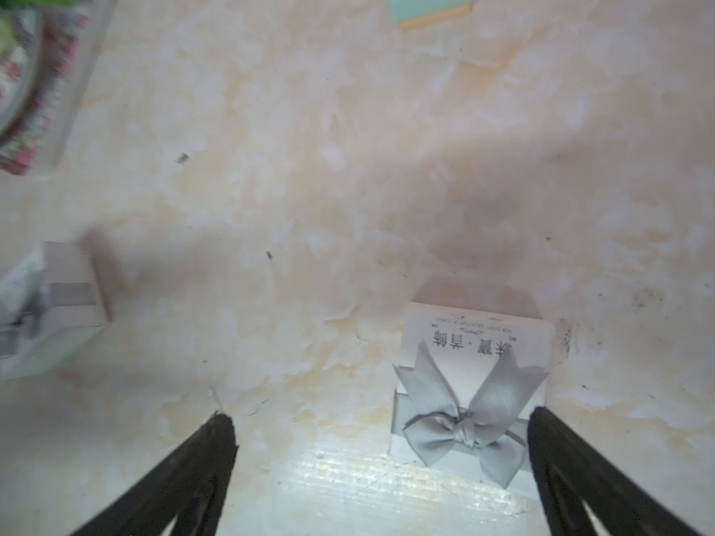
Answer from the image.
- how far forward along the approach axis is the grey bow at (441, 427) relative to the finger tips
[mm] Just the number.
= 36
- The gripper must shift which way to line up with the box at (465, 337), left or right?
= right
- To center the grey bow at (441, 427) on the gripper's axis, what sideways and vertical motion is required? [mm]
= right: 29, down: 49
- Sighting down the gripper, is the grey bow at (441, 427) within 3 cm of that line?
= nope
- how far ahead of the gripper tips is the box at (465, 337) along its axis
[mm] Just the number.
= 58
